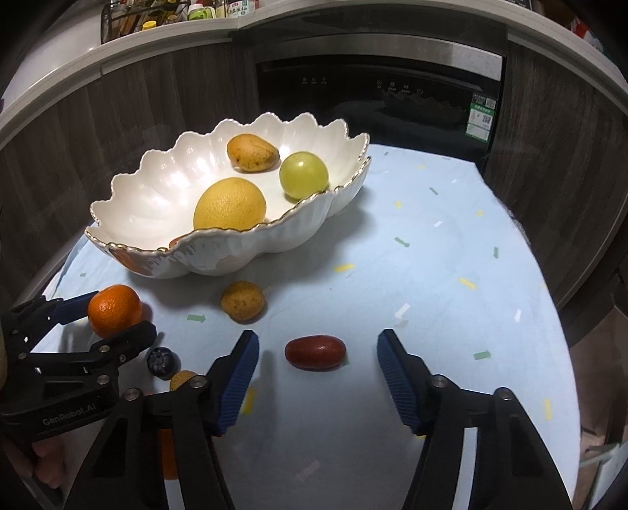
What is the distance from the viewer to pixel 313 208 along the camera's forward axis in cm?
12.7

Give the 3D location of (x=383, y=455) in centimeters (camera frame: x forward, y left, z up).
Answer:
(9.1, -3.3, -9.1)

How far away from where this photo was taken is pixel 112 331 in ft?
0.386

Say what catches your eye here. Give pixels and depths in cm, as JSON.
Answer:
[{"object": "oval dark-red fruit", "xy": [315, 352], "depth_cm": 12.0}, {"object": "small brown speckled fruit", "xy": [242, 301], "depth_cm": 14.0}]

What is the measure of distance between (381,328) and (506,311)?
0.330 feet

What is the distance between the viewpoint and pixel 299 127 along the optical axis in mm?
274

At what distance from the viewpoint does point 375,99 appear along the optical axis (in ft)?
1.258

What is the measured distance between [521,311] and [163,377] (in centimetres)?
25.2

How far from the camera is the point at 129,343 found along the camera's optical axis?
10.8 cm

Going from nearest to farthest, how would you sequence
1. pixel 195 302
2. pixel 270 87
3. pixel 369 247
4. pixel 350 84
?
pixel 195 302 < pixel 369 247 < pixel 350 84 < pixel 270 87

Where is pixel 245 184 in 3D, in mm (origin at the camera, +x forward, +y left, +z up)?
(165, 53, 64)

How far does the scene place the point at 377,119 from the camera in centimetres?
41.3

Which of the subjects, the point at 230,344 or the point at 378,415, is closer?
the point at 378,415

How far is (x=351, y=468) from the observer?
0.087 m

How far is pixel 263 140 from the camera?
273mm

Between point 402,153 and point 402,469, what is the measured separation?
1.264 feet

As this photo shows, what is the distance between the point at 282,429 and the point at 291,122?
0.329 m

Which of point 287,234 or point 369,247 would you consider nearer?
point 287,234
